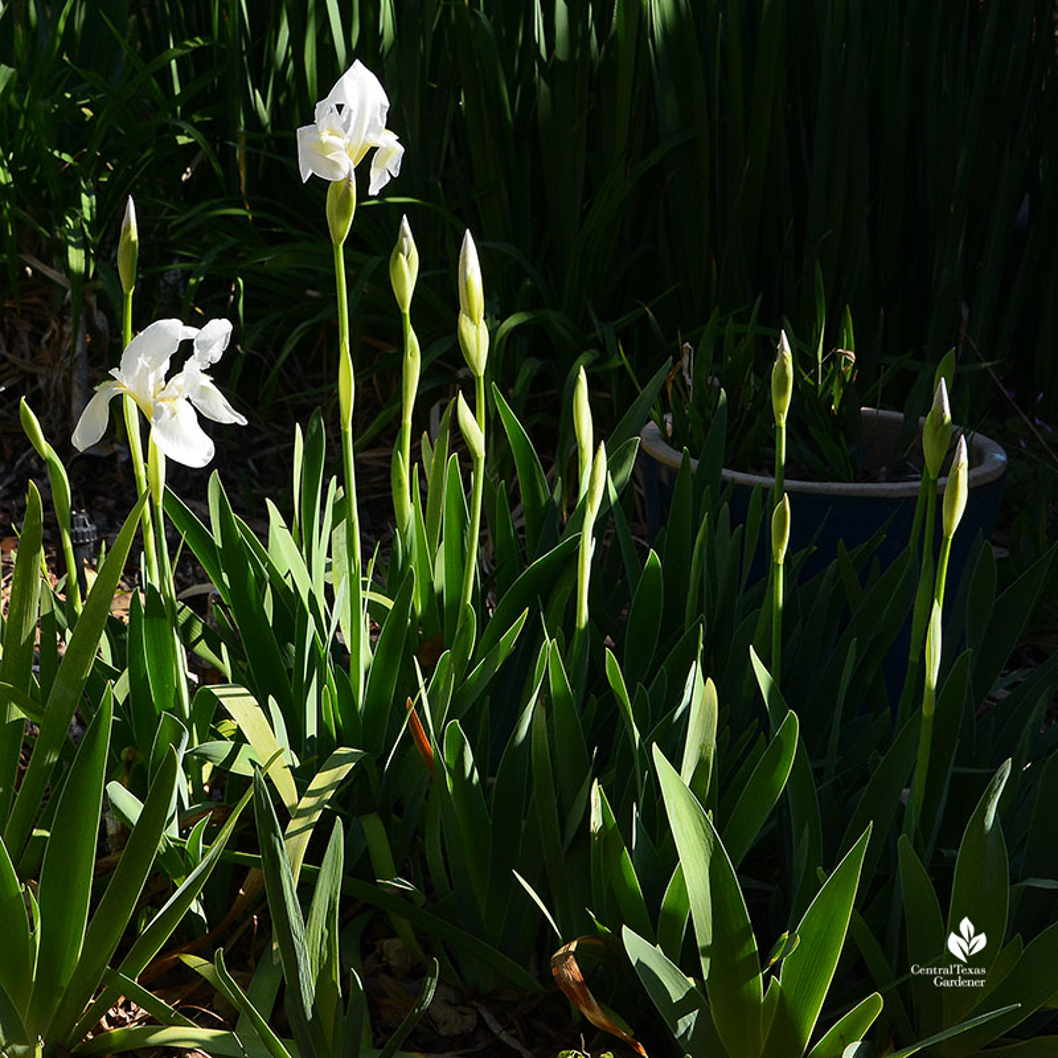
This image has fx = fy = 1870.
How much distance separates the camera from the glazed blue planter?
1) 1.97 metres 2) 3.86 metres 3) 7.54 metres
1) 1.97 metres

depth from camera for the iris bloom located at (168, 393)
1) 0.77 metres 2) 1.34 metres 3) 0.44 metres 4) 0.26 metres
2) 1.34 metres

Does a 0.065 metres opening suffice to grasp the iris bloom located at (168, 393) across its width?
1) No 2) Yes
1) No

Tell me the distance from the camera to the green flower bud located at (582, 425).
1) 3.01 metres 2) 14.03 metres 3) 1.40 metres 4) 6.50 metres
3) 1.40 metres

